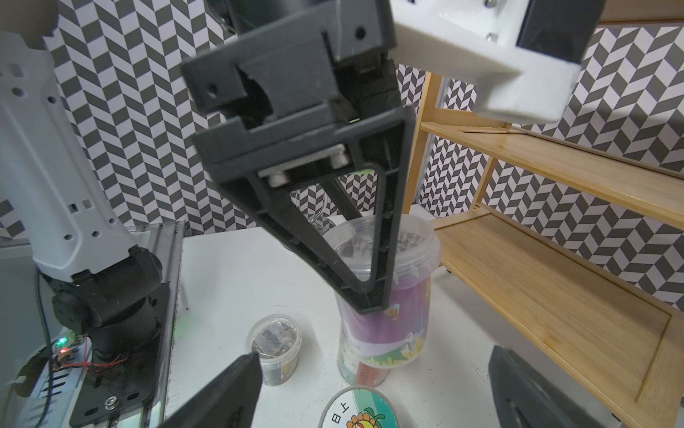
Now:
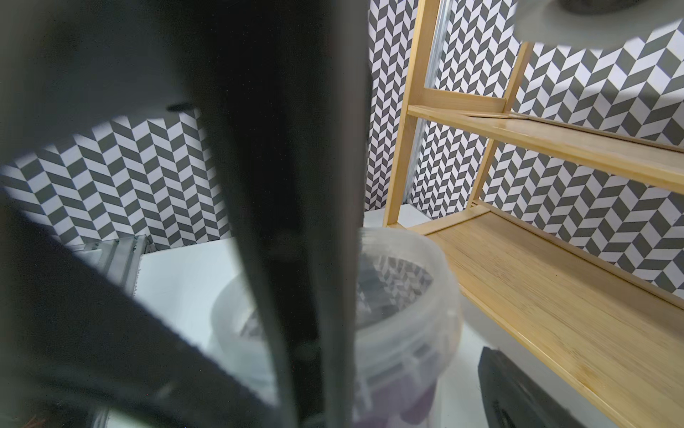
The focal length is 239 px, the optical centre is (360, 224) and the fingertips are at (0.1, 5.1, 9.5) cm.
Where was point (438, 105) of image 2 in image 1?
[446, 122]
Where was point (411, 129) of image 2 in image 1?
[423, 141]
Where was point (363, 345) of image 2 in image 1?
[395, 258]
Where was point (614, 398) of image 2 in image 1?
[570, 357]
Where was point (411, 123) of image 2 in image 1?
[423, 137]
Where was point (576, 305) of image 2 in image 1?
[556, 294]
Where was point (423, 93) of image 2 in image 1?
[434, 112]
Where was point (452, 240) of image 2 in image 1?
[454, 235]
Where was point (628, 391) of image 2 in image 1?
[584, 355]
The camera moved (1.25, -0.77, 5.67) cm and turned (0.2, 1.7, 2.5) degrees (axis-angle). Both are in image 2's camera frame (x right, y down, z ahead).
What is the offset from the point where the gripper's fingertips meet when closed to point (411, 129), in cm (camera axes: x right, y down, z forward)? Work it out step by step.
Same point in image 1: (423, 141)
Lens distortion: small, but non-square pixels can throw off triangulation
Depth by eye ~ 26.7 cm
Right of the camera ~ 5.7 cm
Down from the camera ~ -9.9 cm
From the fingertips = (right, down, depth) - fingertips = (5.7, -9.9, 26.7) - (0.1, 5.1, 9.5) = (5.6, -15.0, 17.2) cm
If I closed now, would that point be between the fingertips? no
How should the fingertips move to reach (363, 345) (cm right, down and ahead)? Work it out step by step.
Same point in image 1: (395, 258)
Lens distortion: small
With the camera's turn undone = (395, 258) rotated by (-0.2, -1.7, -2.5) degrees = (389, 257)
Shift in y = 257 - 345 = -88 px
Pixels from centre = 257 - 224 = 33 px
Depth = (focal length * move down - pixels from centre * move ahead) / shift = (239 * (-0.77) - 33 * 5.67) / (-88) = (-184.03 - 187.11) / (-88) = -371.14 / (-88) = 4.2 cm
Right of the camera = (x - centre x) * depth / focal length = (363 - 360) * 4.2 / 239 = 0.1 cm
Down from the camera = (y - centre y) * depth / focal length = (345 - 224) * 4.2 / 239 = 2.1 cm
From the fingertips = (right, down, depth) - fingertips = (0.1, 2.1, 4.2) - (0.1, 5.1, 9.5) = (0.0, -3.0, -5.3) cm
If I closed now, would that point be between the fingertips? no
